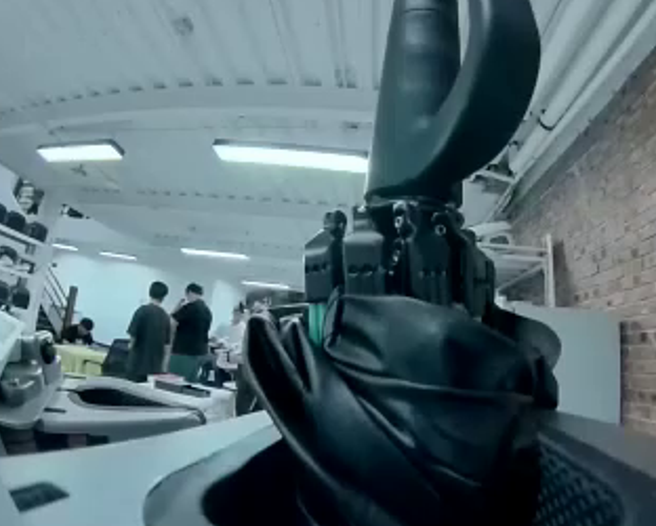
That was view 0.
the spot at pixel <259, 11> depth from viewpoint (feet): 5.1
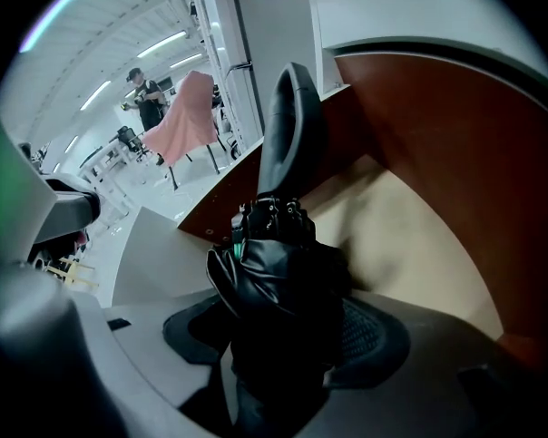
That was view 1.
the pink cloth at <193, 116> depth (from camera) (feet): 2.8
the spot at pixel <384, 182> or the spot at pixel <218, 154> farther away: spot at pixel <218, 154>
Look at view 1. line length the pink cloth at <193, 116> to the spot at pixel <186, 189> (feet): 2.2
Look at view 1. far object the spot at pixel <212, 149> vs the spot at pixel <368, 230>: spot at pixel <212, 149>
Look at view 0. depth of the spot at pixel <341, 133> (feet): 8.2
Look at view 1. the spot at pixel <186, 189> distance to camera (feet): 4.0
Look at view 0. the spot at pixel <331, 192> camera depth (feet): 11.7
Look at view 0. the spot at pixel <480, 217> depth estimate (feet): 8.8
